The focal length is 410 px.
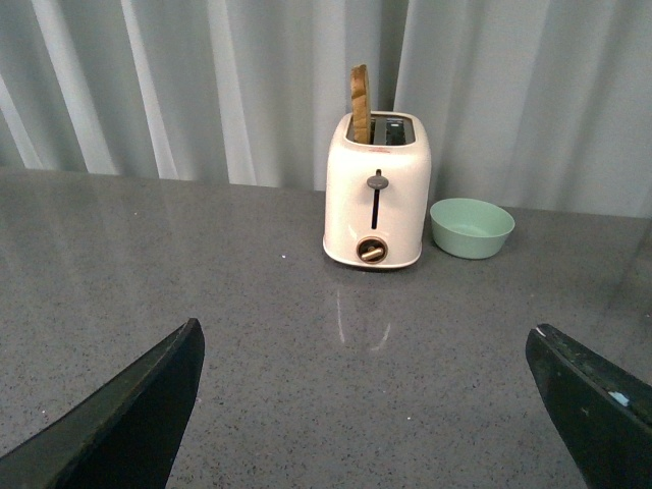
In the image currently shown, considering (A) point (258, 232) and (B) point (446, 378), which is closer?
(B) point (446, 378)

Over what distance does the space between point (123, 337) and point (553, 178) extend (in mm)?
712

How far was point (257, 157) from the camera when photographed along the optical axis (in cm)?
75.0

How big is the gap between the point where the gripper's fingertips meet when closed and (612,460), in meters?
0.06

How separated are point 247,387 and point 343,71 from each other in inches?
19.07

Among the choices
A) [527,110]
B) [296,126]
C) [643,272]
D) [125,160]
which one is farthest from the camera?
[125,160]

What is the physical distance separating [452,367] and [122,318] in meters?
0.37

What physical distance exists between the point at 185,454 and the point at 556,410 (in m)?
0.32

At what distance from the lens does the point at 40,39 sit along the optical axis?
0.73m

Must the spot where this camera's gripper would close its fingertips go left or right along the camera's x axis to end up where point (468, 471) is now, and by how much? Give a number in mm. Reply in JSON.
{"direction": "right", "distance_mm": 102}

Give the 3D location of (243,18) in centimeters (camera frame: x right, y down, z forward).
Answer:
(-12.5, -35.5, 61.9)

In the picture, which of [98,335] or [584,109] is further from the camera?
[584,109]

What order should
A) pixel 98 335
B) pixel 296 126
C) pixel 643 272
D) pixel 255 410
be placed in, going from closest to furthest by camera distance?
1. pixel 255 410
2. pixel 98 335
3. pixel 643 272
4. pixel 296 126

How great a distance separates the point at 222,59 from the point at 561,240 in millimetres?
615

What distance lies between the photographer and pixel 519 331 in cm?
45.3

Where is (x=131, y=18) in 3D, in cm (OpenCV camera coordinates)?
(-30.7, -36.6, 63.7)

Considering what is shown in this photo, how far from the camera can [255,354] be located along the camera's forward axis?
420 mm

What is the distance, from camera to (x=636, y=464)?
7.0 centimetres

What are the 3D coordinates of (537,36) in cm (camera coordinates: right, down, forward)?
(30.2, -30.5, 57.5)

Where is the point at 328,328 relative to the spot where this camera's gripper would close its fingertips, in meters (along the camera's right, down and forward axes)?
(-0.006, 0.066, 0.352)

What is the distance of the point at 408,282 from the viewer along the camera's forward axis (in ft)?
1.74

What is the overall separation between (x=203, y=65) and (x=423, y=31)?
37.0 centimetres

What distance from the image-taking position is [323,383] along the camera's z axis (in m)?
0.39

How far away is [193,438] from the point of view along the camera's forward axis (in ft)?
1.11

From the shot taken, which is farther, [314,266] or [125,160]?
[125,160]

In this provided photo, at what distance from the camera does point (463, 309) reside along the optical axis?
0.48 metres

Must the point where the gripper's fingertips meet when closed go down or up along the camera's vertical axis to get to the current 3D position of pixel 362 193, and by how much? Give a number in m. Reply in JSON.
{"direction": "up", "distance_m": 0.088}
